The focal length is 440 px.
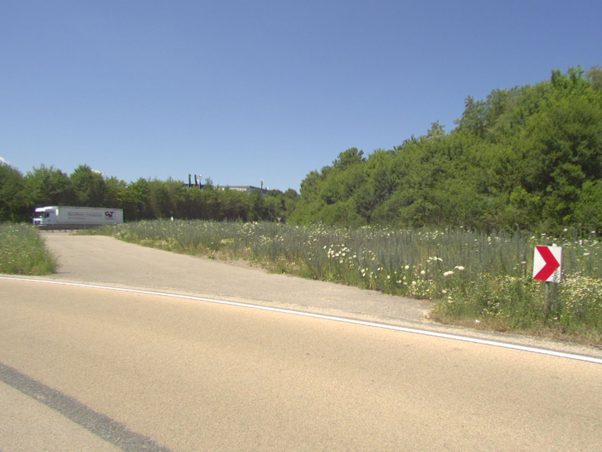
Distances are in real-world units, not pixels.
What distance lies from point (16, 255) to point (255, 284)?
972 cm

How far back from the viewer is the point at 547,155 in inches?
1148

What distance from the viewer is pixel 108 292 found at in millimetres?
9982

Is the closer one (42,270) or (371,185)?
(42,270)

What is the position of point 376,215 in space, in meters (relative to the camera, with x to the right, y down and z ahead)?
(8.00, -1.08, 46.02)

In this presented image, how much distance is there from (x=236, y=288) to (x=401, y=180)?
39.1 meters

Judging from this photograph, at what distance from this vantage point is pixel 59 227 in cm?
8078

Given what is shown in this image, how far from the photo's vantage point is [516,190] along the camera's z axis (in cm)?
3219

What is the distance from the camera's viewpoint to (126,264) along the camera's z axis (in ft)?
55.8

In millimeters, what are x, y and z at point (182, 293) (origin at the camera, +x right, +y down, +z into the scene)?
(-2545, 1410, 9691)

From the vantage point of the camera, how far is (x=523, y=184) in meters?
32.2

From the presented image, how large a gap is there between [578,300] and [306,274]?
7188 mm

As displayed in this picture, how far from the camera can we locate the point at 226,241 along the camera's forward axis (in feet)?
71.0

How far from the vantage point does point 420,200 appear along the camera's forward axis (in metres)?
39.9

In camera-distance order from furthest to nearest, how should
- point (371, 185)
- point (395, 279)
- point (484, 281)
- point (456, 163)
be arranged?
point (371, 185) > point (456, 163) > point (395, 279) > point (484, 281)

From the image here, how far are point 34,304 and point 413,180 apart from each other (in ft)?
124

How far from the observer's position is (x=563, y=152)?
27.8 meters

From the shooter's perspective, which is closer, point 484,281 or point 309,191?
point 484,281

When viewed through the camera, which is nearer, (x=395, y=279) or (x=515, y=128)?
(x=395, y=279)

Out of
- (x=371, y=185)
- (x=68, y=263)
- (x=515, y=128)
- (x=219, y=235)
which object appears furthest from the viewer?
(x=371, y=185)

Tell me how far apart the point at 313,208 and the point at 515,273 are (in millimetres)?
59287

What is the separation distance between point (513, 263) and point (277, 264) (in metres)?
7.89

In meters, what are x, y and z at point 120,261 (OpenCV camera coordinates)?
(-7.35, 1.40, 18.58)
